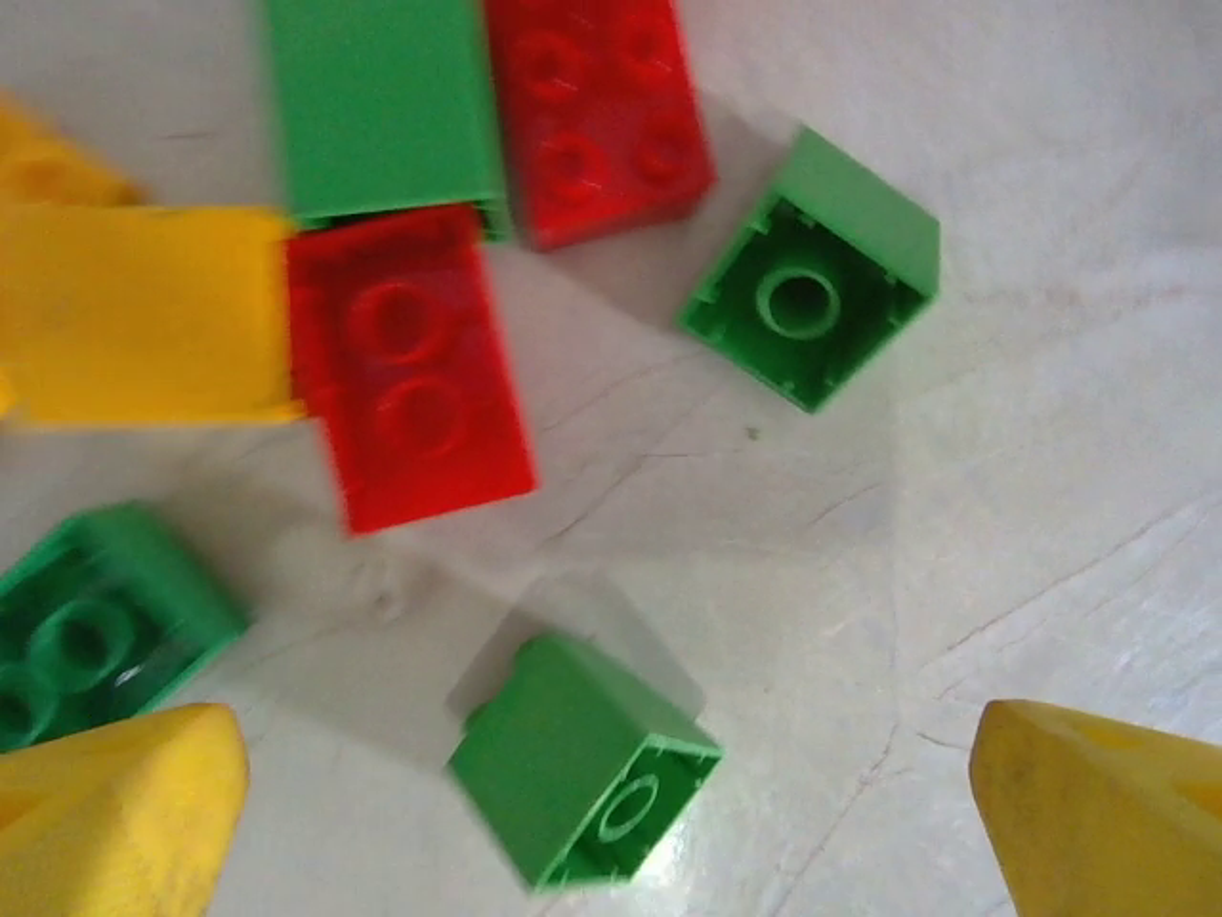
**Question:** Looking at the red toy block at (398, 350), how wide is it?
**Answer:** 3.2cm

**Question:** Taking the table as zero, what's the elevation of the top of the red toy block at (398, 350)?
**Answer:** 2.5cm

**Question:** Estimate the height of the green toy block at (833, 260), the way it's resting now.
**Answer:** 3.3cm

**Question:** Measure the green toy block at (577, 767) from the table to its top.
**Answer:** 3.1cm

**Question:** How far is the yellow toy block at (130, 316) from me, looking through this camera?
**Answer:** 10.8cm

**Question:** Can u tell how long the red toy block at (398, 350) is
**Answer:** 4.7cm

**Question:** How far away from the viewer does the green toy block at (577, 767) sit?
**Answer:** 12.1cm

